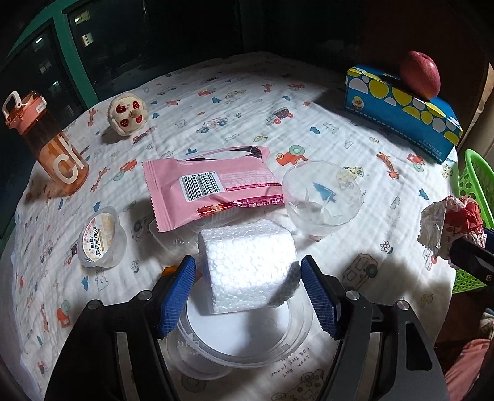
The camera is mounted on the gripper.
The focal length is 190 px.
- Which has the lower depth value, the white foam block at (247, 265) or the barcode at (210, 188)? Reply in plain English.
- Checking the white foam block at (247, 265) against the barcode at (210, 188), the one with less depth is the white foam block.
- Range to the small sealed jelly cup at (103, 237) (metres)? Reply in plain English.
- The z-distance from the camera to the small sealed jelly cup at (103, 237) is 0.162 m.
